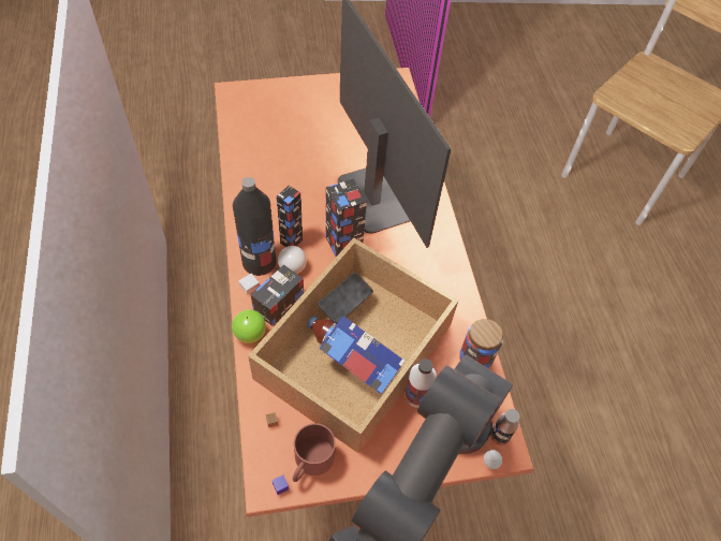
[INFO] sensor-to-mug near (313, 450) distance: 1.49 m
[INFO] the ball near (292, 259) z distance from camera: 1.69 m
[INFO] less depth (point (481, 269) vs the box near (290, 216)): The box near (290, 216)
